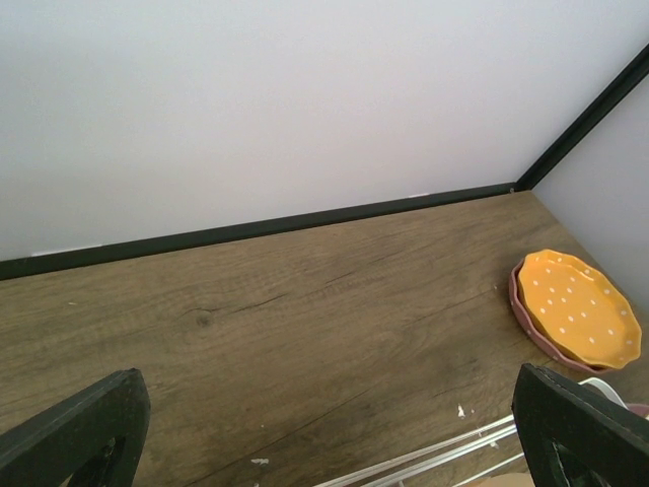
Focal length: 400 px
closer one (the spot at (274,248), the spot at (178,361)) - the spot at (178,361)
estimated depth of the spot at (236,270) - 46 centimetres
camera range gap the spot at (601,183) over the spot at (18,62) - 50 centimetres
camera-to-spot at (563,119) distance - 75 centimetres
the spot at (237,133) depth value - 42 centimetres
distance between the spot at (18,62) and the spot at (563,119) - 83 centimetres
